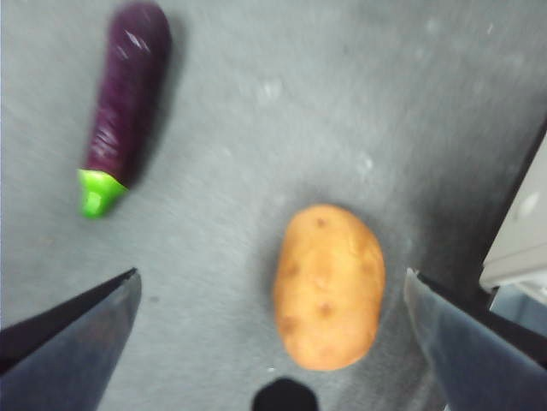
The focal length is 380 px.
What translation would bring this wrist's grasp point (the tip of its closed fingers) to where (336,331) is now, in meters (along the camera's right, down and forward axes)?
(0.029, 0.039, 0.064)

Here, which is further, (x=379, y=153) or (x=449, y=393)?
(x=379, y=153)

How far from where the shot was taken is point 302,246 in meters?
0.216

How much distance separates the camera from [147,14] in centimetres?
27.9

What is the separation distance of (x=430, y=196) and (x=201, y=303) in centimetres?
17.0

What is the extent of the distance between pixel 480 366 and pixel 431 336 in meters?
0.022

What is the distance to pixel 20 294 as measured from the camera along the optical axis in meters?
0.248

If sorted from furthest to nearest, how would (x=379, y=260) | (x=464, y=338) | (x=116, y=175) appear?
(x=116, y=175)
(x=379, y=260)
(x=464, y=338)

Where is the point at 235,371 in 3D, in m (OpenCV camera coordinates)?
(-0.027, 0.101, 0.235)

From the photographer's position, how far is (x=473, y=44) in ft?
1.021

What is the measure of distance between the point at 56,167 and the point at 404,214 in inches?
9.75

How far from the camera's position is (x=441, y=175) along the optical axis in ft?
0.893

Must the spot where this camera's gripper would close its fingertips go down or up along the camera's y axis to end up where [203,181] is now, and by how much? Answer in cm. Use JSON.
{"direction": "up", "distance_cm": 4.2}

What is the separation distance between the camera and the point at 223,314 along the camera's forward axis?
0.245m

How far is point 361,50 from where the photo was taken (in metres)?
0.310

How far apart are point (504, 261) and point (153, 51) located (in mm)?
257

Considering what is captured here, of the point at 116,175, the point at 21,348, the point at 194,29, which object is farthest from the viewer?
the point at 194,29

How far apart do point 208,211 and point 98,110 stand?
9.9 centimetres

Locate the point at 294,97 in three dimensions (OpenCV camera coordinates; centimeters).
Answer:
(1.1, -8.2, 29.6)

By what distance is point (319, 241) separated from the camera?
21.3cm

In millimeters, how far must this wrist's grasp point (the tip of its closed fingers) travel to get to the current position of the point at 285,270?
84

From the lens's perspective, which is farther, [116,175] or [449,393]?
[116,175]

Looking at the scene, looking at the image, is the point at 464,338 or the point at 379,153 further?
the point at 379,153

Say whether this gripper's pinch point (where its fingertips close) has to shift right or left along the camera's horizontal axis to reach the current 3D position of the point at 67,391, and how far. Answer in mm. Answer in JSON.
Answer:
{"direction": "left", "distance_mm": 50}

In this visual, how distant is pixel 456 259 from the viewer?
25.3 centimetres

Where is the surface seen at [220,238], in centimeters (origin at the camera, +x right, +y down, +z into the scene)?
(-4.1, 2.3, 26.1)

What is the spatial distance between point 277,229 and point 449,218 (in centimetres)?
11.7
